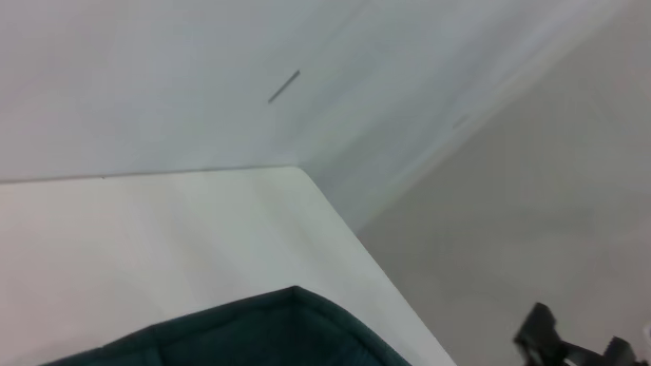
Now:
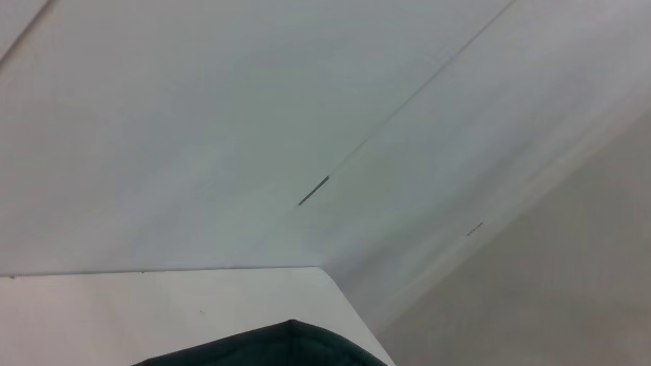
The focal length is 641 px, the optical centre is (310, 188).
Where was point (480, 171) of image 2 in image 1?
[463, 64]
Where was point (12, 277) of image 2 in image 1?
out of view
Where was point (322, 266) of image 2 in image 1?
[299, 164]
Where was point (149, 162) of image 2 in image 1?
[94, 59]
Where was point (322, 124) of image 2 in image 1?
[290, 15]
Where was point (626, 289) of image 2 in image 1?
[605, 182]
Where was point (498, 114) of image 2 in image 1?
[483, 1]
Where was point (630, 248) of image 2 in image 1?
[612, 141]
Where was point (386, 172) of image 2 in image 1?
[363, 67]
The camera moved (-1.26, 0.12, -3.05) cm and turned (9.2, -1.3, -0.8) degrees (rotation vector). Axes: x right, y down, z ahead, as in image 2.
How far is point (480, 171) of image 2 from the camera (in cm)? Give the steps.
Match in image 1: (463, 64)
Lens distortion: small
Corrected for the turn = (463, 64) rotated by (-9.2, 1.3, 0.8) degrees = (477, 170)
Shift in x = 477 - 480 = -3 px, too small to triangulate
Estimated depth ≈ 94.9 cm
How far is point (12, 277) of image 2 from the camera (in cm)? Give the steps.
Match in image 1: out of view, so can't triangulate
Estimated depth ≈ 44.5 cm
